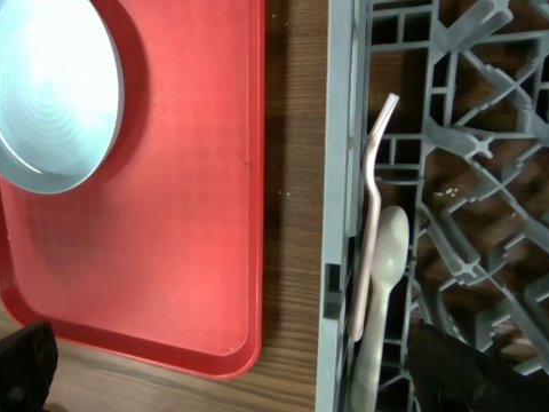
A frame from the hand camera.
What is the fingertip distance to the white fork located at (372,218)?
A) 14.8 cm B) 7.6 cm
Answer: A
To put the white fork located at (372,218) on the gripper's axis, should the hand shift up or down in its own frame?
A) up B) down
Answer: B
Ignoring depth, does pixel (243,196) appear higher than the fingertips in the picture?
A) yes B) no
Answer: A
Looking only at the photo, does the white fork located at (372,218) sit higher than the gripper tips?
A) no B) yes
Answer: B
